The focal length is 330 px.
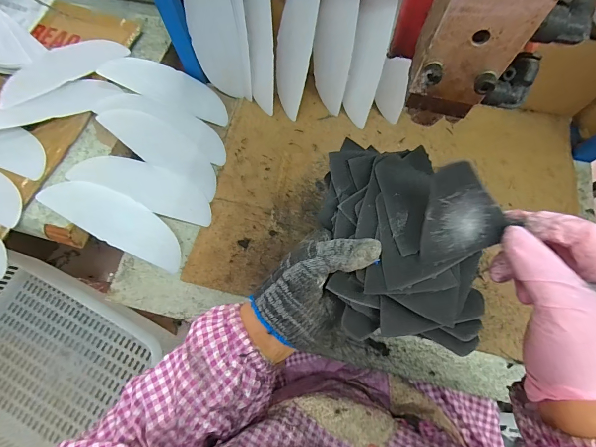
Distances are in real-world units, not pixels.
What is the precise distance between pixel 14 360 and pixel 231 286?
27.81 inches

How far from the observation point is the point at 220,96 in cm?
54.6

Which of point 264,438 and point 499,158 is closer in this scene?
point 264,438

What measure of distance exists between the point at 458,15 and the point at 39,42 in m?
0.67

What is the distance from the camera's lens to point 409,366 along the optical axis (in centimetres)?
41.4

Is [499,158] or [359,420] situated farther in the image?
[499,158]

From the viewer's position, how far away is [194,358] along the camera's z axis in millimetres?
263

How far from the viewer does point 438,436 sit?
0.38 m

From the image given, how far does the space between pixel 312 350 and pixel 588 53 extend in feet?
1.76

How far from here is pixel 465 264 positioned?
237 millimetres

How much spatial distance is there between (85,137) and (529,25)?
53.9 centimetres

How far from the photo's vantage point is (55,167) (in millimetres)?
461

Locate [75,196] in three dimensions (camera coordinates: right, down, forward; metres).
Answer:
(-0.302, -0.036, 0.442)

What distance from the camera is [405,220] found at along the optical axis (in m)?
0.25

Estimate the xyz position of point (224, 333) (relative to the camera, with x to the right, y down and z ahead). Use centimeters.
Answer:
(-6.0, 9.1, 26.8)

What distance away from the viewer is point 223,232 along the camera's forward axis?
0.47 metres

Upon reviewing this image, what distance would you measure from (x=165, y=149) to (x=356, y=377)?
1.453ft

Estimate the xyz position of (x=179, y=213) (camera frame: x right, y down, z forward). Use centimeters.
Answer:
(-17.3, -1.5, 47.6)

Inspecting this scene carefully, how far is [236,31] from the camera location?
47.4 cm

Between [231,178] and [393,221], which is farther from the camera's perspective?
[231,178]

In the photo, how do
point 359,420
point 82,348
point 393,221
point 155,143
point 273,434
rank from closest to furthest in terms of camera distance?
point 393,221
point 273,434
point 359,420
point 155,143
point 82,348

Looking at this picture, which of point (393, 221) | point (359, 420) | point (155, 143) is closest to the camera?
point (393, 221)

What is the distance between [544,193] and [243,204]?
0.45 metres
